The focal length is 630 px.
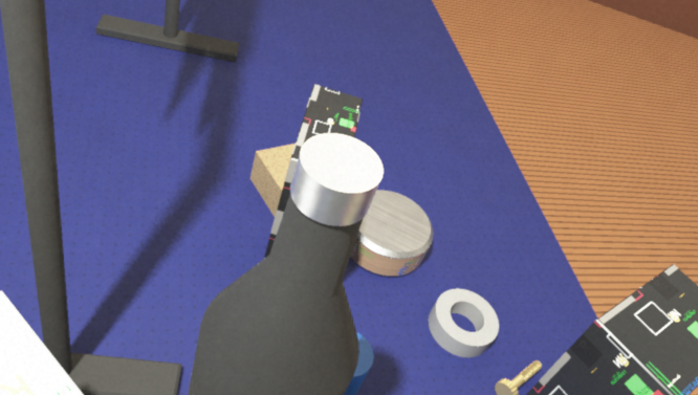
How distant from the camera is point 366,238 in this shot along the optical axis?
0.568 metres

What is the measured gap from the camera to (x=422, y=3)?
1.005 meters

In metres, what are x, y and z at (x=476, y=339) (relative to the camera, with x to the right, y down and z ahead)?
(0.109, 0.122, 0.540)

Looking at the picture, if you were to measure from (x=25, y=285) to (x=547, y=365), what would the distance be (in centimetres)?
44.1

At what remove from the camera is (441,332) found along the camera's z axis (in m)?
0.543

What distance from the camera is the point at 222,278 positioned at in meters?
0.541

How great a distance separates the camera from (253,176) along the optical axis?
62.4cm

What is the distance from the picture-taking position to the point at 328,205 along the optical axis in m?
0.215

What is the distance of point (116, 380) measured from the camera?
17.49 inches

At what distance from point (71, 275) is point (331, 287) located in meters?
0.333

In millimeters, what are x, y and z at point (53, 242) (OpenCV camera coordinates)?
(-156, 24, 338)

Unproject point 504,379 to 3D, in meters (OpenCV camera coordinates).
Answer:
(0.129, 0.151, 0.523)

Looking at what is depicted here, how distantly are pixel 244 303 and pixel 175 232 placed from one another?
0.316m

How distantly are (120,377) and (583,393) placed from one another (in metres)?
0.314

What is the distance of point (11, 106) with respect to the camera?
24.25 inches

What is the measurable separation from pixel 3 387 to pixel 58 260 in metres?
0.106

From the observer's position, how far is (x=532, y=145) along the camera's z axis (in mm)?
2293
